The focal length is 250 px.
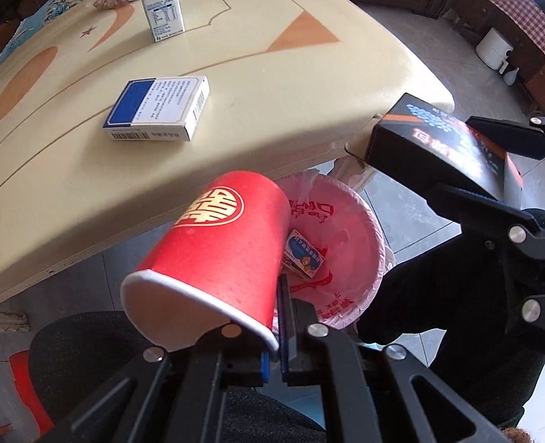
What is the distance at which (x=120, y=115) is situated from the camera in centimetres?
17.3

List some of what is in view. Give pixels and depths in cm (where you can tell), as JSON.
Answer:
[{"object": "small blue packet", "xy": [304, 254], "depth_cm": 58.7}, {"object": "bin", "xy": [351, 261], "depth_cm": 46.0}, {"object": "table", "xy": [50, 188]}, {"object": "red cup", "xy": [208, 261], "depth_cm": 7.2}]

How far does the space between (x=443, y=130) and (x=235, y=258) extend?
113 mm

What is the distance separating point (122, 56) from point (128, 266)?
552 millimetres

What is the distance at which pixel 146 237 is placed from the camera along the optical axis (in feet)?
2.088

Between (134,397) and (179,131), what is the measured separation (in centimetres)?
17.8

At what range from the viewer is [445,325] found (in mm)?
302

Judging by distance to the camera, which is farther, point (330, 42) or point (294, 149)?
point (330, 42)

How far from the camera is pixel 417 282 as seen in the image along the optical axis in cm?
34.3

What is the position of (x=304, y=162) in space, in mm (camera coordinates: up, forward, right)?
(58, 236, 31)

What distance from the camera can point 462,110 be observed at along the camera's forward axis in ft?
2.816

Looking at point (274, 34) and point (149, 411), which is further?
point (274, 34)

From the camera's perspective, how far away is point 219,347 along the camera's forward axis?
2.70 inches

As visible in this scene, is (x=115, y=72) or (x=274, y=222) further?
(x=115, y=72)

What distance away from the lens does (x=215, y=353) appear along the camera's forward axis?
2.61 inches

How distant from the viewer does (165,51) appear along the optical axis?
23.0cm

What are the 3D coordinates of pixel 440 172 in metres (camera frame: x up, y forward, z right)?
(0.022, 0.090, 0.074)

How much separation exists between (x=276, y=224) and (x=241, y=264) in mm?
33
